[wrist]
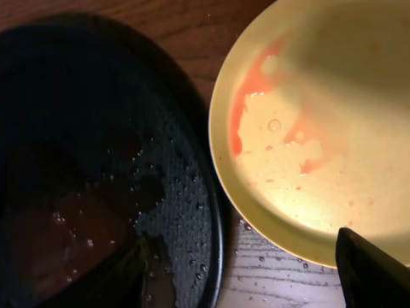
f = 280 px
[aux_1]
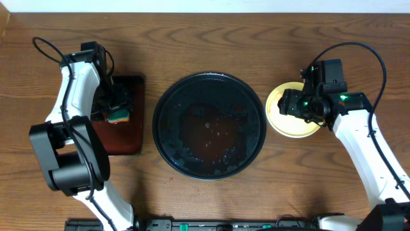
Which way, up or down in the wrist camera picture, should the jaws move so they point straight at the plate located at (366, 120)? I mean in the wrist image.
Up
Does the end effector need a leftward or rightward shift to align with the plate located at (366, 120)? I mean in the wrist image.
Right
